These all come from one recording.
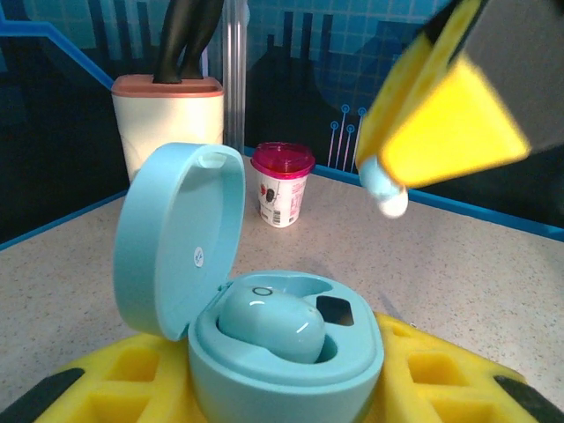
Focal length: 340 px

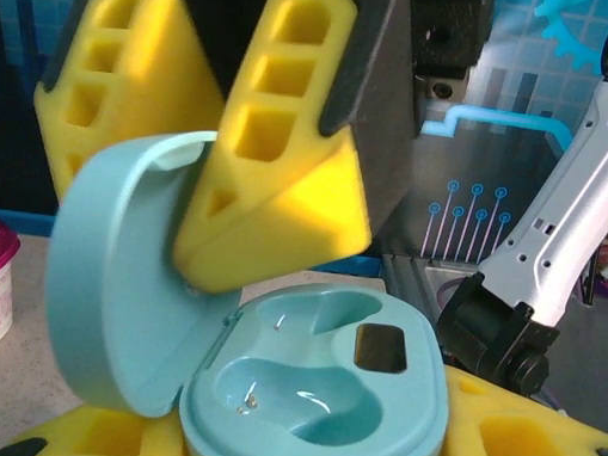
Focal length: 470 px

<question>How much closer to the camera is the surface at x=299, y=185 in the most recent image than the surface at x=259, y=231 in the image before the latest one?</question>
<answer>0.45 meters</answer>
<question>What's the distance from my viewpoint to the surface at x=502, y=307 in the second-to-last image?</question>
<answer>0.41 meters</answer>
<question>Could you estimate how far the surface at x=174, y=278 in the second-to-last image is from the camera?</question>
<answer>0.07 meters</answer>
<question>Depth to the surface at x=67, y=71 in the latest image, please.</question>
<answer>0.10 meters</answer>
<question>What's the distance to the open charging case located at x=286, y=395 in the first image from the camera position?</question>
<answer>0.05 meters</answer>
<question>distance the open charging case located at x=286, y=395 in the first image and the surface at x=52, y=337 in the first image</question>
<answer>0.37 meters</answer>
